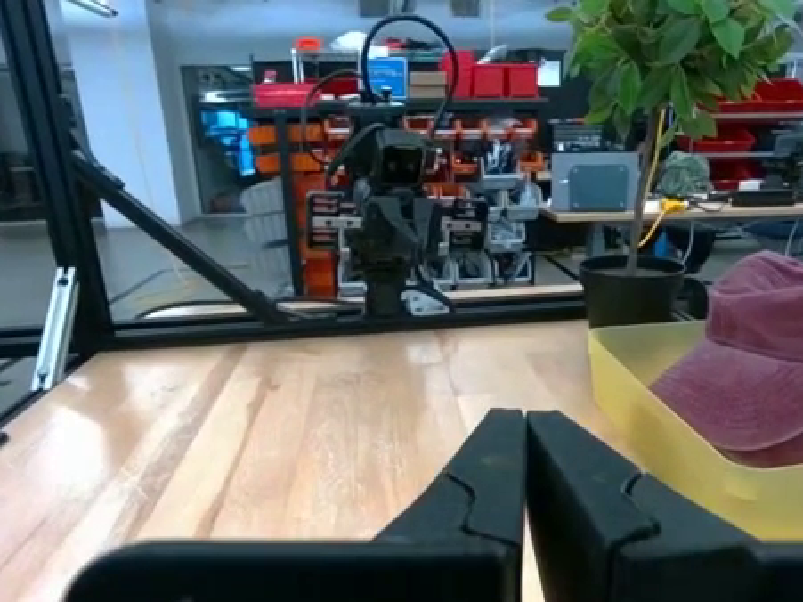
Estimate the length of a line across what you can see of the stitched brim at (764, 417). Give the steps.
Real size: about 6.2 cm
Edge pixels: (760, 449), (772, 359)
Size in pixels = sqrt((772 - 760)^2 + (449 - 359)^2) = 91 px
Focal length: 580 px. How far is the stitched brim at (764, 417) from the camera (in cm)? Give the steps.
Distance = focal length * real size / size in pixels = 580 * 6.2 / 91 = 39.5 cm
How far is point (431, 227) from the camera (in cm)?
57.4
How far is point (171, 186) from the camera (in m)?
5.06
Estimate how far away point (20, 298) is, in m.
3.03
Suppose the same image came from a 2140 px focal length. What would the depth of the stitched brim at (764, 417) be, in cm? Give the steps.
Distance = focal length * real size / size in pixels = 2140 * 6.2 / 91 = 145.8 cm
